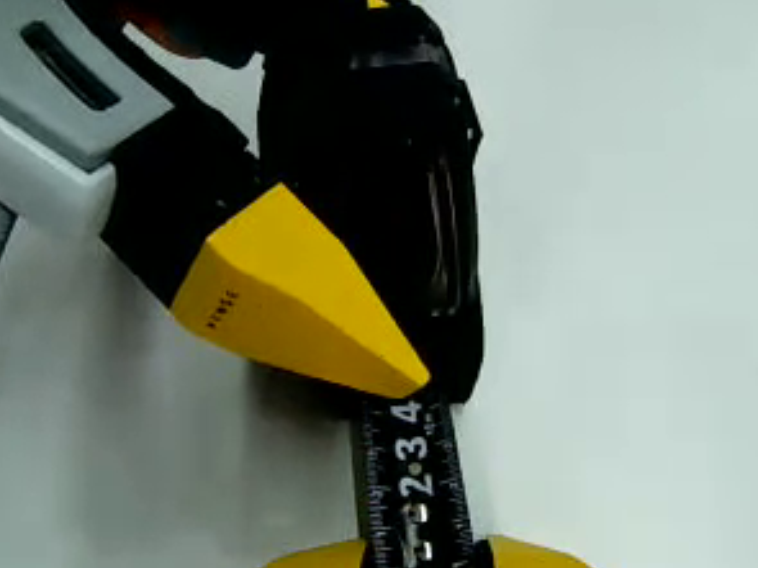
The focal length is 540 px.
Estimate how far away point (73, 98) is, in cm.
7.6
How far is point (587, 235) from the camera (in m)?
0.189
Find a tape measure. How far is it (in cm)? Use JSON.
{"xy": [407, 463], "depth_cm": 11.6}
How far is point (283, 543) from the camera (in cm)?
13.2
